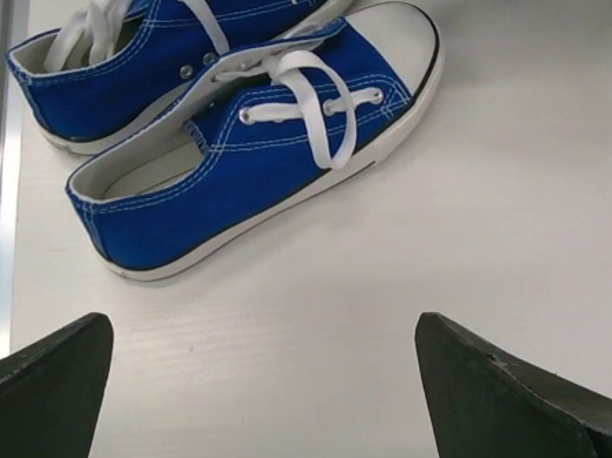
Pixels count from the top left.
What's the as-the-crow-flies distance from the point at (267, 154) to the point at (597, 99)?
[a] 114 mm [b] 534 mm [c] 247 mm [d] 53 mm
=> c
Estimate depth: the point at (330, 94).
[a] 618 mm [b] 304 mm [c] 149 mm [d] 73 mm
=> b
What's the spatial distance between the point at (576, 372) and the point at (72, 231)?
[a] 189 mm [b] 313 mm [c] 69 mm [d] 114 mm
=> b
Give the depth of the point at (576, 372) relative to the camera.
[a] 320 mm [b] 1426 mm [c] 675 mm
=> a
